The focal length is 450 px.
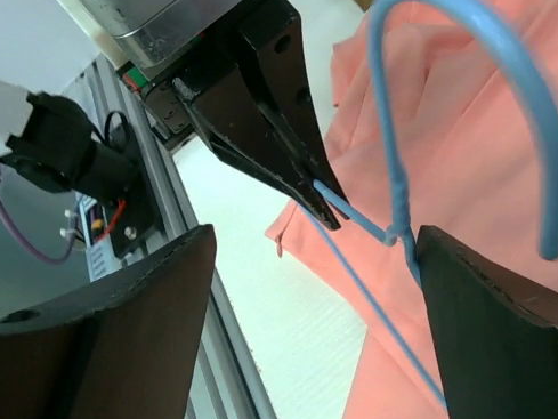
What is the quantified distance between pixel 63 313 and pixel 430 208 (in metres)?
0.28

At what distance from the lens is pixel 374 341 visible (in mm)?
330

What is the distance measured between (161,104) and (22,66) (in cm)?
69.9

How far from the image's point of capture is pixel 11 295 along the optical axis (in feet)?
2.10

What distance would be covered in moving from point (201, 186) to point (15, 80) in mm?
459

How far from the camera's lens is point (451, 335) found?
0.407 feet

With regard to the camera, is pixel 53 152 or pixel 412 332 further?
pixel 53 152

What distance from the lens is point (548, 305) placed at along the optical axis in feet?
0.30

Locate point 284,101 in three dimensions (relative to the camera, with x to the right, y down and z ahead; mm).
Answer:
(1, -46, 192)

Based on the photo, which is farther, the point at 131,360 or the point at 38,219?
the point at 38,219

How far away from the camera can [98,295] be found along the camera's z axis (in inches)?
3.83

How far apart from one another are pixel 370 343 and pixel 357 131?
0.16 meters

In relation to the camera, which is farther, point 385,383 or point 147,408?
point 385,383

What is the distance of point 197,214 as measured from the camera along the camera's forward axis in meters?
0.49

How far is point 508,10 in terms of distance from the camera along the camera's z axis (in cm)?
32.8

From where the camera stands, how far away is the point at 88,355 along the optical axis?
0.261ft

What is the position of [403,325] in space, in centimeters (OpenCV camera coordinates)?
(8.5, 8.0, 31.8)
